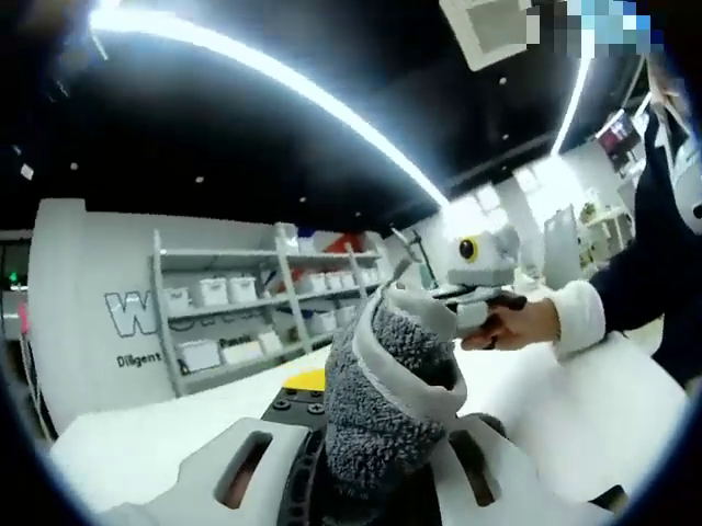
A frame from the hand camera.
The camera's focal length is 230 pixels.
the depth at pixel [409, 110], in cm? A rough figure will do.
It's about 239 cm away.

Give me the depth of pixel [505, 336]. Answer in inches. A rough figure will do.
About 9 in.

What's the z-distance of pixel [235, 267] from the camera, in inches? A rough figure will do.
It's roughly 103 in from the lens.

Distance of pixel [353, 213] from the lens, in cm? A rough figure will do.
The depth is 466 cm.

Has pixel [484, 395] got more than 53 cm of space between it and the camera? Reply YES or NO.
NO

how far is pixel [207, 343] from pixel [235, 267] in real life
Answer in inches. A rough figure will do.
Close to 42 in.

